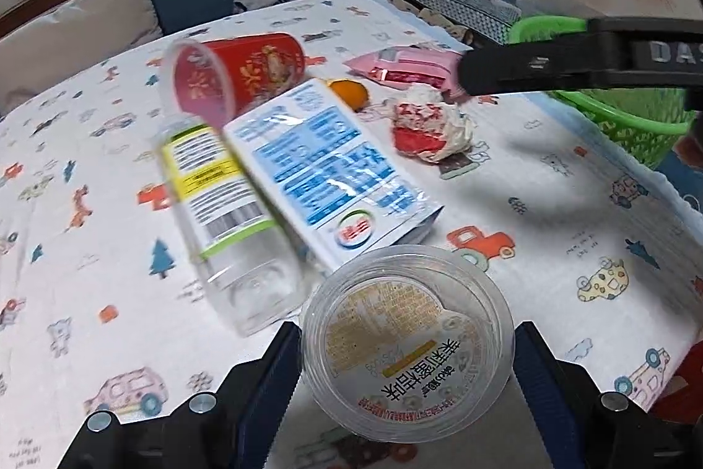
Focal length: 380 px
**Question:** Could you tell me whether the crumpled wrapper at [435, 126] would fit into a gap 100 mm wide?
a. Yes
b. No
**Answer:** a. Yes

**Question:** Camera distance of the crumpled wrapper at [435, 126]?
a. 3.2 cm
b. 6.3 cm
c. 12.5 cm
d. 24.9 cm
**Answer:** d. 24.9 cm

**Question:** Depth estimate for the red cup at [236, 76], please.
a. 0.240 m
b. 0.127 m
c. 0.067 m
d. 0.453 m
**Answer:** a. 0.240 m

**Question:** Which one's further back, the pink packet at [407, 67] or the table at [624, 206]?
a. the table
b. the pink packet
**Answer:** b. the pink packet

